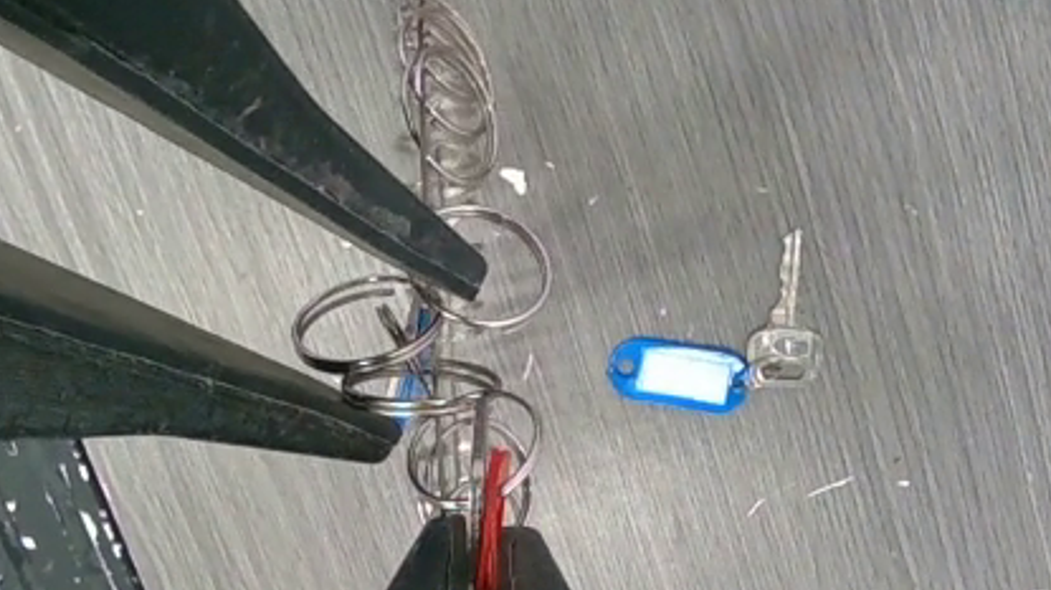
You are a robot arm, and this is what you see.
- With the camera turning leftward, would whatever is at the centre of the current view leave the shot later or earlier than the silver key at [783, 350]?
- later
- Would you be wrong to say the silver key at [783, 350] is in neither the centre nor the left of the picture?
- no
